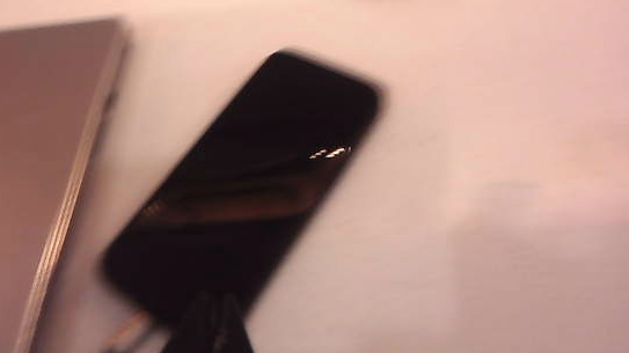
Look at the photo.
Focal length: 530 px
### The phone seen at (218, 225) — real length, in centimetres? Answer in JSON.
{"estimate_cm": 16}

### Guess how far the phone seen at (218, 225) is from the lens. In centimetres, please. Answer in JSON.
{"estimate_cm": 26}

